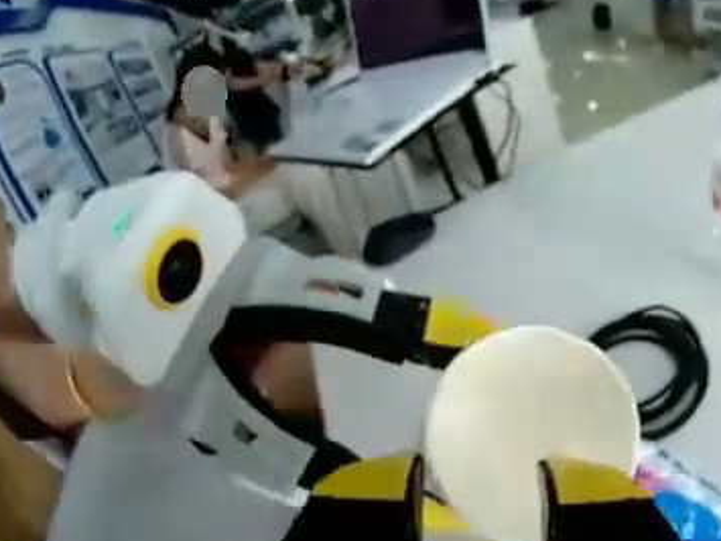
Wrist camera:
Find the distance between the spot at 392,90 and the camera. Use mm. 604 mm
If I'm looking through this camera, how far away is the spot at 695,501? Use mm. 165 mm
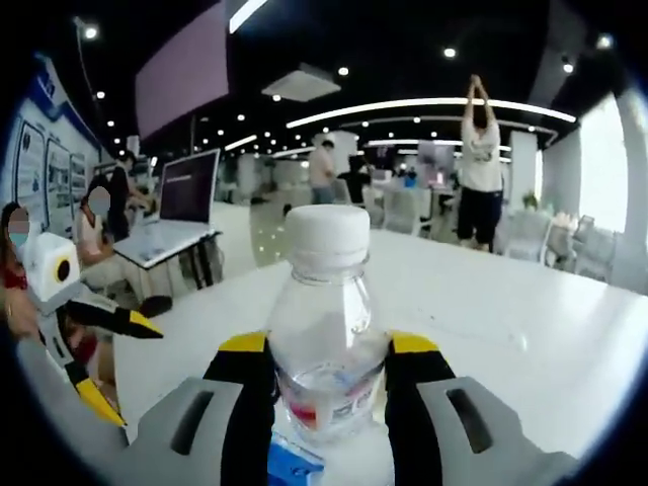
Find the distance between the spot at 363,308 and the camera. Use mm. 81 mm
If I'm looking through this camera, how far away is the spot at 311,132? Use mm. 4413 mm
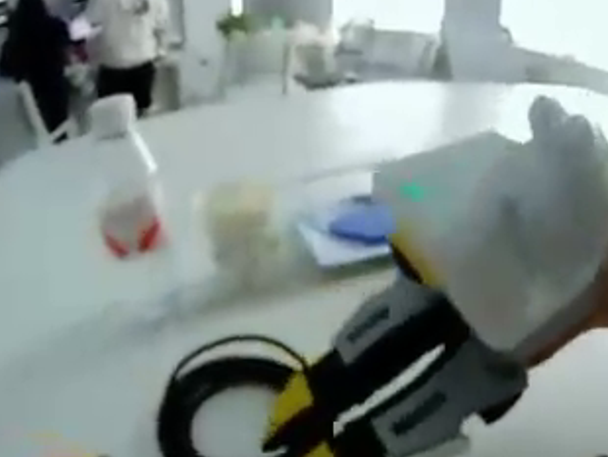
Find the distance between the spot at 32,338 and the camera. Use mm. 305 mm
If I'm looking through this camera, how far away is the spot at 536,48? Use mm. 2188 mm
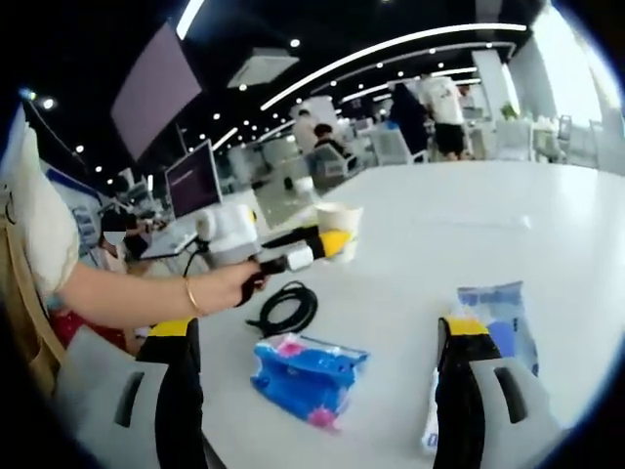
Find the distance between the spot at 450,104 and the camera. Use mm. 1683 mm
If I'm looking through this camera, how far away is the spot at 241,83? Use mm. 2620 mm
